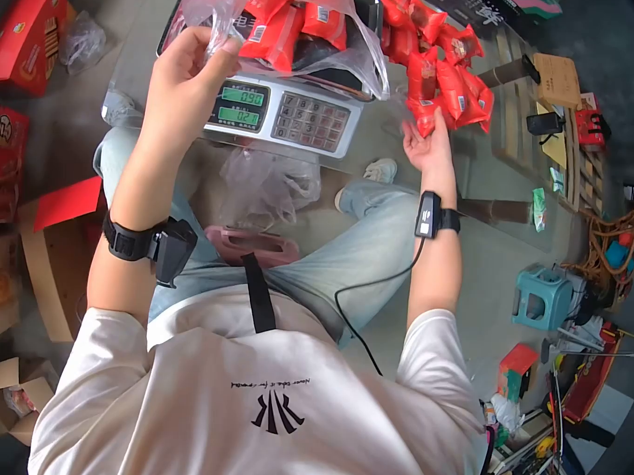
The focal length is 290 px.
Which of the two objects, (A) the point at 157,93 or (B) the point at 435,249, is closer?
(A) the point at 157,93

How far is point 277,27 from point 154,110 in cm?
24.4

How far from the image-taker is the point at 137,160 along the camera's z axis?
0.661 ft

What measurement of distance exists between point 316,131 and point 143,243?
32.5cm

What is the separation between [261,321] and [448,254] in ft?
0.98

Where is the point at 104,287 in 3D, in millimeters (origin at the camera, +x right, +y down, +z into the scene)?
(-234, 57, 251)

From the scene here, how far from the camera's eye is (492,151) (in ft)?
3.92

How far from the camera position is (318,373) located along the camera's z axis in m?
0.30

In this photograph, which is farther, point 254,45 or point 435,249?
point 435,249

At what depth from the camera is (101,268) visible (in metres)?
0.25

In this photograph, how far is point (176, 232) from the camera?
247 millimetres

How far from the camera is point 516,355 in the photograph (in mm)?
1547

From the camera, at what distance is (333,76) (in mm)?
379

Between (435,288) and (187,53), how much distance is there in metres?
0.43

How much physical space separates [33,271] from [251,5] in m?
0.83

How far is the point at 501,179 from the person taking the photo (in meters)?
1.17

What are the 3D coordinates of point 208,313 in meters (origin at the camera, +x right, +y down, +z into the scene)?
(-0.155, 0.111, 0.382)

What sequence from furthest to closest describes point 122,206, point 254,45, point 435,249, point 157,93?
point 435,249
point 254,45
point 122,206
point 157,93

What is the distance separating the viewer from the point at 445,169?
0.45 meters

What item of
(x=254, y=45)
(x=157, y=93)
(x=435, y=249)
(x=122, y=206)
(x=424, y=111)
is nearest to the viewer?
(x=157, y=93)

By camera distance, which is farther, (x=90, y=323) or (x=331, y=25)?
(x=331, y=25)

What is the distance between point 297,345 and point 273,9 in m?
0.46

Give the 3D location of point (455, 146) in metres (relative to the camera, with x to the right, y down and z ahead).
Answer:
(0.648, -0.408, 1.157)
